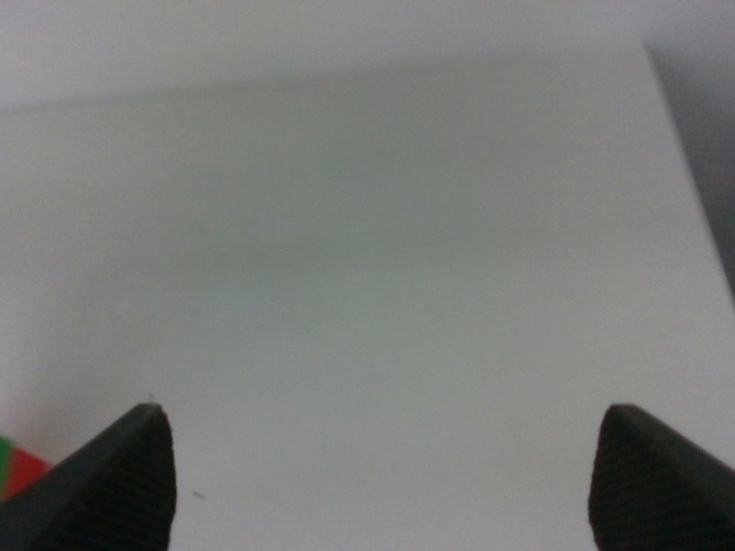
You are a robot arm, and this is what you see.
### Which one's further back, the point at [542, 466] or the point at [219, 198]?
point at [219, 198]

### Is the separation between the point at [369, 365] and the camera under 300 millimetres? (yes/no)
No.

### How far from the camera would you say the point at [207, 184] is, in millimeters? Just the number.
601

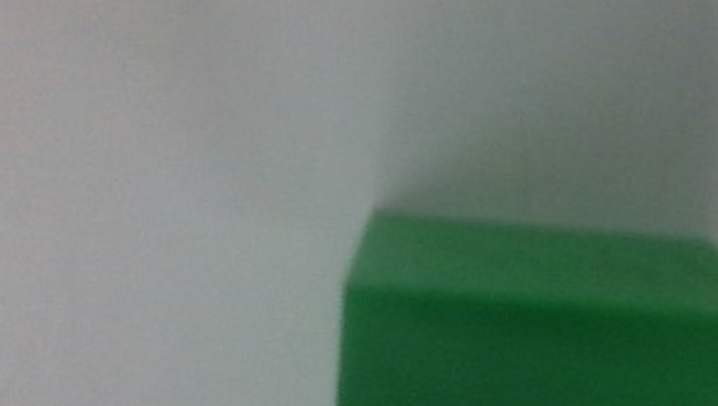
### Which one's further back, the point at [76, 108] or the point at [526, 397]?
point at [76, 108]

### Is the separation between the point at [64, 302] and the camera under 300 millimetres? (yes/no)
Yes.

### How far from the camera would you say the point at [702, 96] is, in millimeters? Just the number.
155

